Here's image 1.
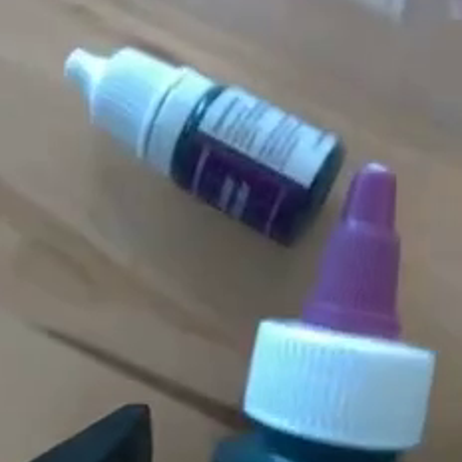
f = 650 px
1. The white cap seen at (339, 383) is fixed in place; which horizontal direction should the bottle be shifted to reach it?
right
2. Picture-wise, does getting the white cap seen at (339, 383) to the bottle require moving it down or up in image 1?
up
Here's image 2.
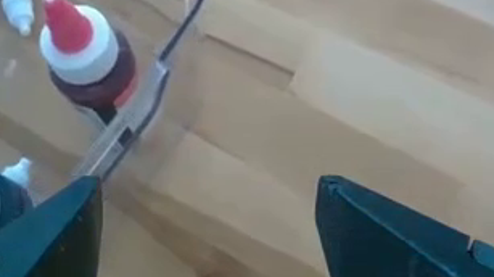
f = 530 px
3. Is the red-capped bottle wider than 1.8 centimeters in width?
yes
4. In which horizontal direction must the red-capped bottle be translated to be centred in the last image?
right
